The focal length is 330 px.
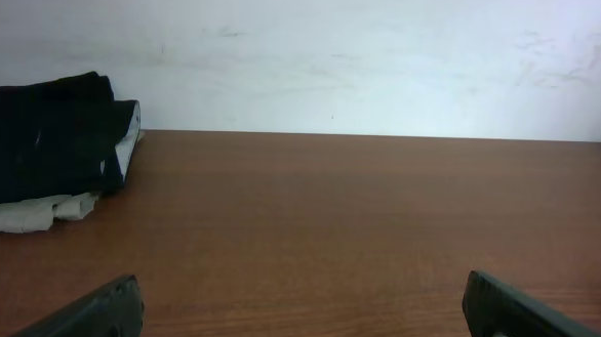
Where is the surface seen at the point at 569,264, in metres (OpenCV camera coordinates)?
(0.304, 0.109, 0.365)

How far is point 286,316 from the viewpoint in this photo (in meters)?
0.289

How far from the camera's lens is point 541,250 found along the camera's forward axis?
38.5 cm

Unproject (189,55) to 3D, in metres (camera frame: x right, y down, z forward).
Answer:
(-0.185, -0.188, 0.559)

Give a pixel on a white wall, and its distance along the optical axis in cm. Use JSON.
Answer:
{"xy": [335, 60], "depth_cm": 58.6}

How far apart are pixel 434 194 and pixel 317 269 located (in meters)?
0.237

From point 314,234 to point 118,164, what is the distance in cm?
25.5

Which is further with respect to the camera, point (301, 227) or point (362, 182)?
point (362, 182)

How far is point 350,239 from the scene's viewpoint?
38.3cm

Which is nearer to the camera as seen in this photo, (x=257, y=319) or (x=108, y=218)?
(x=257, y=319)

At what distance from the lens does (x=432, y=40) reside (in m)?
0.583

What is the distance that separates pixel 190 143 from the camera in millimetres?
574

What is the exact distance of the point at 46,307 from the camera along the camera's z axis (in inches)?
11.11

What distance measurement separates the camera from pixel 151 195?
17.18 inches

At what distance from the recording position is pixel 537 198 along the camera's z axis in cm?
48.7

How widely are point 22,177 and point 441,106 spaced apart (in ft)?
2.156

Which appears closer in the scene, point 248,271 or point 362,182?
point 248,271

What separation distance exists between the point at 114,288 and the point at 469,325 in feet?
0.315
